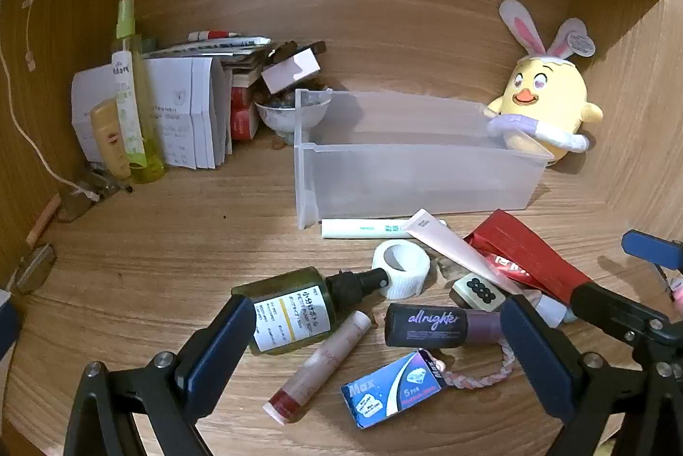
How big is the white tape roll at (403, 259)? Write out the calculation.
Real size: about 4.2 cm
Opposite edges: (393, 240), (412, 296)
Apparent size = sqrt((412 - 393)^2 + (296 - 240)^2) = 59 px
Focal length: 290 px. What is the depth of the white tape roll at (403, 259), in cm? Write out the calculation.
Depth = focal length * real size / apparent size = 290 * 4.2 / 59 = 20.6 cm
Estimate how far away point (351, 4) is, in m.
0.349
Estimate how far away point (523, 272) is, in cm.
20.3
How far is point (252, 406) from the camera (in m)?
0.125
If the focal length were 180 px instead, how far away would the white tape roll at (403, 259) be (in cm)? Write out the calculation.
Depth = focal length * real size / apparent size = 180 * 4.2 / 59 = 12.8 cm
